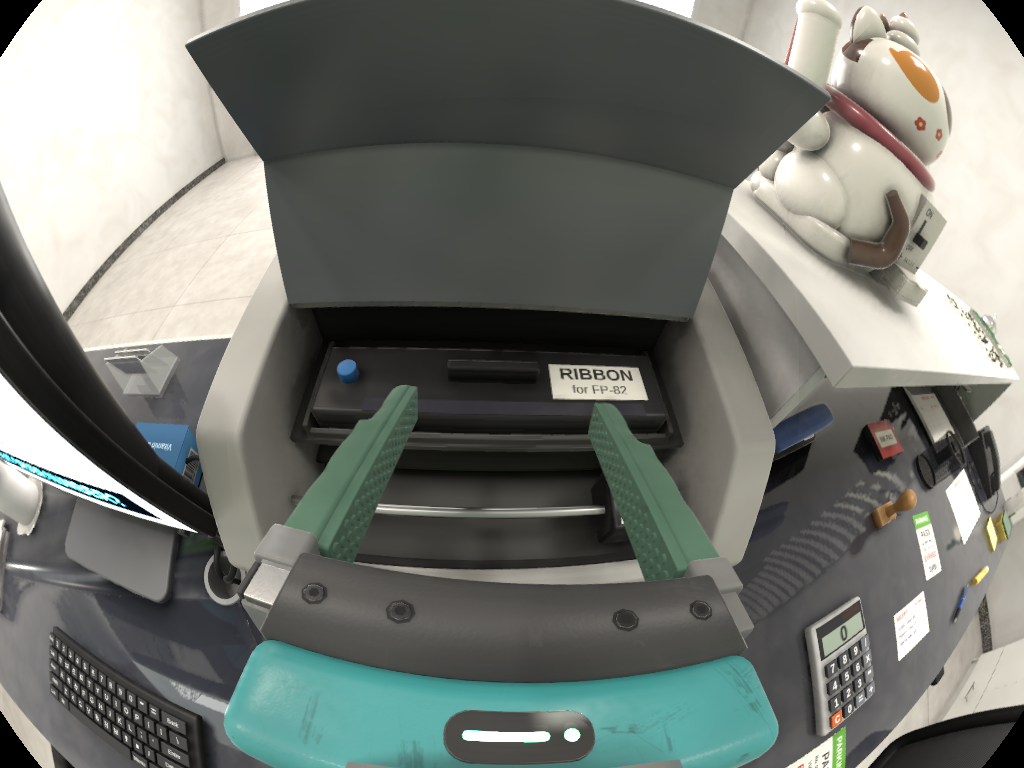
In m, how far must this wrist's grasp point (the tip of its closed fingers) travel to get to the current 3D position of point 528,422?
0.07

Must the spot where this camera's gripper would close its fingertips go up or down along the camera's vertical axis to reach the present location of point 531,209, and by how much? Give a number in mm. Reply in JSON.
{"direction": "up", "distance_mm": 112}

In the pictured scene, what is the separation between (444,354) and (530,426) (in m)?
0.08

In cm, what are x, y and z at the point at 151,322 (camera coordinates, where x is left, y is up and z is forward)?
(217.8, 37.2, 142.2)

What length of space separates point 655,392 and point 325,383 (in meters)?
0.23

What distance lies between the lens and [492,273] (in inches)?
8.53

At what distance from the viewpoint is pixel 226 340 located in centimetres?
42.8

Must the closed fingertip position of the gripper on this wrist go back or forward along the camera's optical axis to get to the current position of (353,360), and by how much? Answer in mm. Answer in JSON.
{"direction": "forward", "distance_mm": 78}

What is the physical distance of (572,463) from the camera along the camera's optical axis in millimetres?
297

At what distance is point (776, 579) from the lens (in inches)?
11.51

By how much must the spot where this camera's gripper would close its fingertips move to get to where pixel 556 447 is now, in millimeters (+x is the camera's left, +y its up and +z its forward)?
(-34, -31, 79)

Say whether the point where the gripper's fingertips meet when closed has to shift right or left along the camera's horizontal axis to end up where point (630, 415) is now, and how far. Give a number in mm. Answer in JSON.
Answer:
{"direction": "right", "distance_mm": 83}

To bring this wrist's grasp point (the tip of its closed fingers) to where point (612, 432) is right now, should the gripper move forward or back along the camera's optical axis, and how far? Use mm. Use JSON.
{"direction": "back", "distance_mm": 28}

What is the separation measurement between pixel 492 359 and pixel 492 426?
0.05m

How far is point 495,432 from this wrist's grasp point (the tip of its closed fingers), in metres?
0.08

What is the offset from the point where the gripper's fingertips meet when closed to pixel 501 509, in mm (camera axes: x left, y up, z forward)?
(4, -73, 72)

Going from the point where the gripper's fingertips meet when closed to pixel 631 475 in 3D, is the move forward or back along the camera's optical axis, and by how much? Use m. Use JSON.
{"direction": "back", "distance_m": 0.055}

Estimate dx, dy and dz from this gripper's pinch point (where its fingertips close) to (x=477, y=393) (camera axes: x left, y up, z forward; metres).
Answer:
(0.019, 0.006, 0.071)

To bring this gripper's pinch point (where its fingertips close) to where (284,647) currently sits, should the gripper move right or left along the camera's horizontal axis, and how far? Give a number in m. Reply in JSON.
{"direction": "left", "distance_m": 0.030}

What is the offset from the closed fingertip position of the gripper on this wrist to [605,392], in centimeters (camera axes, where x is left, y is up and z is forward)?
(-6.8, 0.7, 8.1)
